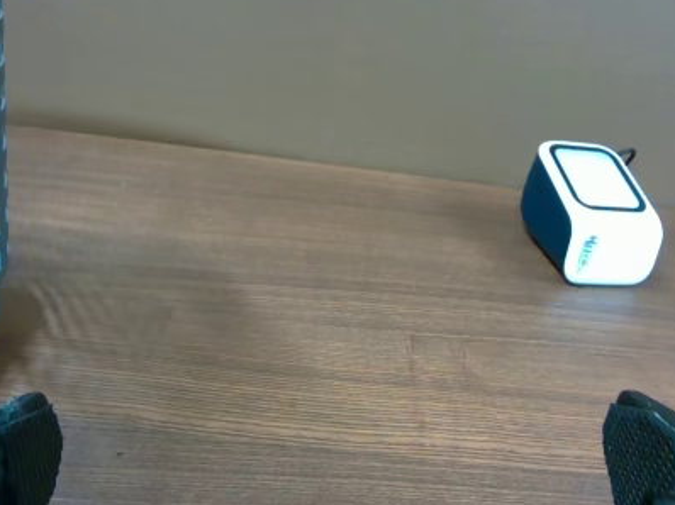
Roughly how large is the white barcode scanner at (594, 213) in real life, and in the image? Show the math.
Actual size ≈ 11.8 cm
Opposite edges: (521, 210), (658, 217)
Size in the image = √((658 − 521)² + (217 − 210)²) = 137 px
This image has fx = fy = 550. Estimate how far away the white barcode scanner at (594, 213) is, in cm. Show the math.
Depth = focal length × actual size / size in the image = 550 × 11.8 / 137 = 47.4 cm
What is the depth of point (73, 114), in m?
0.608
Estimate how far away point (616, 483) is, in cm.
9.2
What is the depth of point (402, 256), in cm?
47.9
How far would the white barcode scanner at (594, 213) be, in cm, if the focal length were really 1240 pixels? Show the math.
Depth = focal length × actual size / size in the image = 1240 × 11.8 / 137 = 106.8 cm
